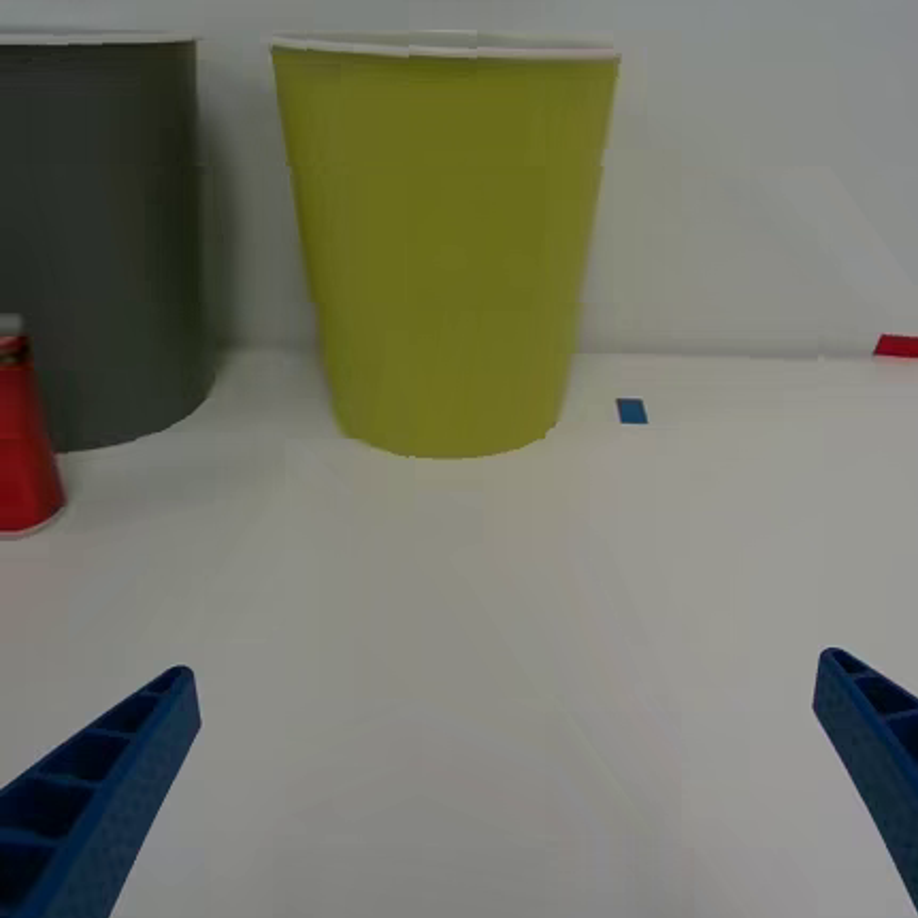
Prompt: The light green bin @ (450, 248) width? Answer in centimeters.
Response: 17.3 centimeters

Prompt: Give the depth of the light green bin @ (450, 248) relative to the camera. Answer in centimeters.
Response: 44.8 centimeters

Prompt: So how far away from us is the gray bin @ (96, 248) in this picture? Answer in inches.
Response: 18.0 inches

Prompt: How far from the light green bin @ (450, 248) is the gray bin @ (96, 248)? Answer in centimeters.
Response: 19.6 centimeters

